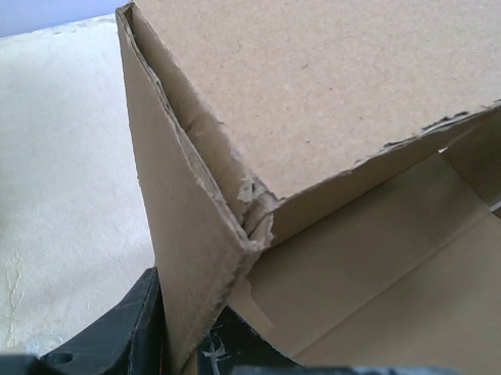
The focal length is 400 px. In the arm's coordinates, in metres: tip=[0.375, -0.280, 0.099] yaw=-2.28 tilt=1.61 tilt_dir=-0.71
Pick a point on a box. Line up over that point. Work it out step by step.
Box: at (327, 119)
Going straight down, the gripper lands at: (181, 279)
Offset right in the image ≈ 0.023 m
Offset up in the image ≈ -0.025 m, ignoring height (the point only appears above the landing spot because of the viewpoint)
Image right, in the arm's axes = (cos(yaw), sin(yaw)) = (cos(-2.28), sin(-2.28)) = (-0.651, -0.759)
Image up, in the arm's axes = (-sin(yaw), cos(yaw)) = (0.759, -0.651)
Move = offset right · image right + offset up · image up = 0.023 · (-0.651, -0.759) + (-0.025) · (0.759, -0.651) = (-0.034, -0.001) m
Target = tip + move = (0.375, -0.280) + (-0.034, -0.001) = (0.341, -0.281) m
Length of the move = √((-0.034)² + (-0.001)²) = 0.034 m
Lined up already (within 0.02 m)? 0.034 ≥ 0.02, so no
